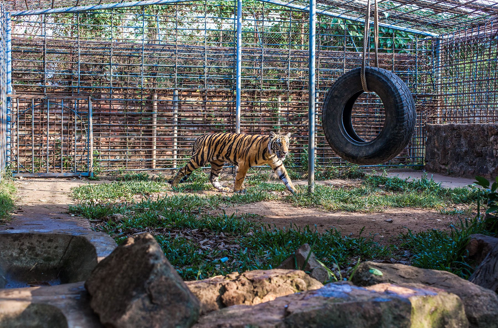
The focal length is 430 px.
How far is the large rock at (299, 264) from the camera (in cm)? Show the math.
Edges: (296, 250), (324, 282)
Physical span ~ 29.1 cm
Span in pixels = sqrt((324 - 296)**2 + (282 - 250)**2) = 43 px
Distance = focal length * physical span / span in pixels = 430 * 29.1 / 43 = 291.0 cm
